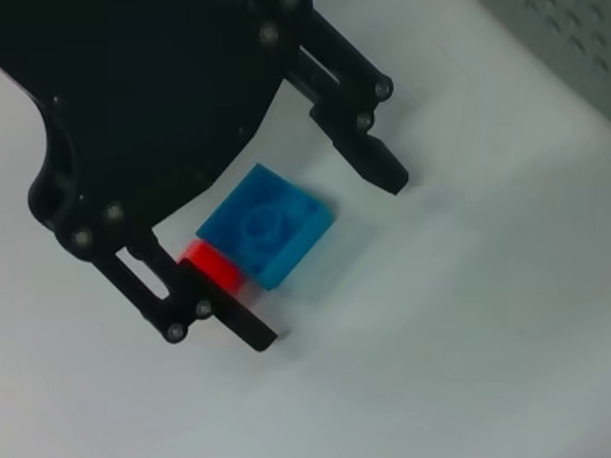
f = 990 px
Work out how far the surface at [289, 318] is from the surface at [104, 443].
approx. 0.07 meters
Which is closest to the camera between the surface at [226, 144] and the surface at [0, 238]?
the surface at [226, 144]
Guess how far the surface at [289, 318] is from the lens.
approx. 0.31 meters
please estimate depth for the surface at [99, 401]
approx. 0.32 meters
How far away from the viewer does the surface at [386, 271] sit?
approx. 0.31 meters
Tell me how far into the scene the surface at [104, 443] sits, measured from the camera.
approx. 0.31 meters
